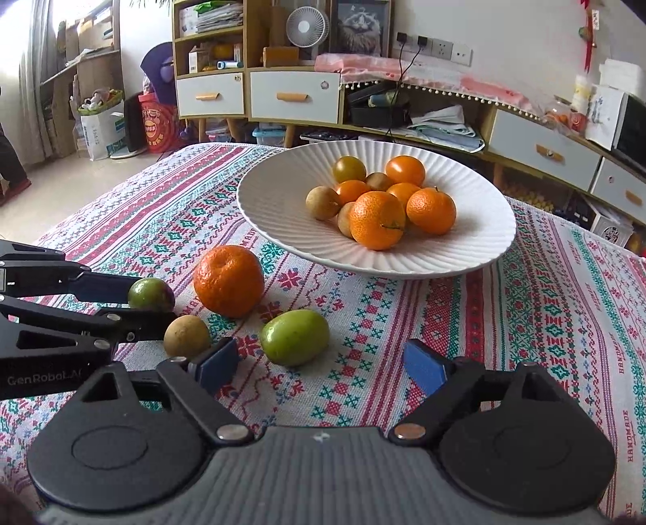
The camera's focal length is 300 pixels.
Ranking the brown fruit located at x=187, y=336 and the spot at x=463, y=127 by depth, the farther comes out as the spot at x=463, y=127.
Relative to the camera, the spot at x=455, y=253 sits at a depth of 7 in.
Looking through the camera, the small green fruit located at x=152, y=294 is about 6 in away.
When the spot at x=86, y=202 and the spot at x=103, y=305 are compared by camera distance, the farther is the spot at x=86, y=202.
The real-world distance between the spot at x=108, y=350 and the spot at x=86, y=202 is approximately 54 in.
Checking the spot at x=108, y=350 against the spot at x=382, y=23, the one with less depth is the spot at x=108, y=350.
